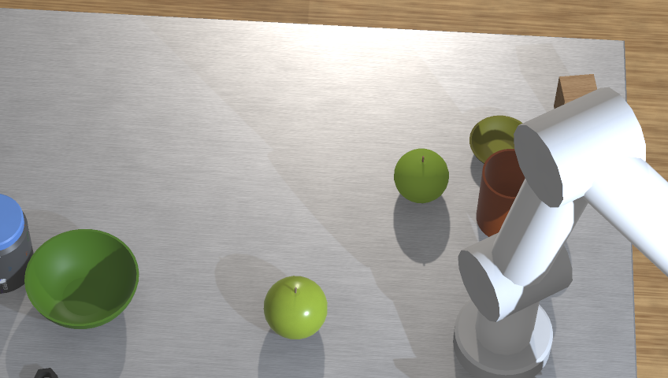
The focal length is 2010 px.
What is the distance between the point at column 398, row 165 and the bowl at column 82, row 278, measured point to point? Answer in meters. 0.42 m
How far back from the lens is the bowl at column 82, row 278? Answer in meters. 2.49 m
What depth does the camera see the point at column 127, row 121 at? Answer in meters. 2.63 m
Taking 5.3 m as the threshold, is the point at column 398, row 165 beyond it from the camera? no
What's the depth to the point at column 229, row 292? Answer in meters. 2.48 m
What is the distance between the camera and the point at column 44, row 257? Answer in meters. 2.47 m
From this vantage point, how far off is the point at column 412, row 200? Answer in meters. 2.54 m
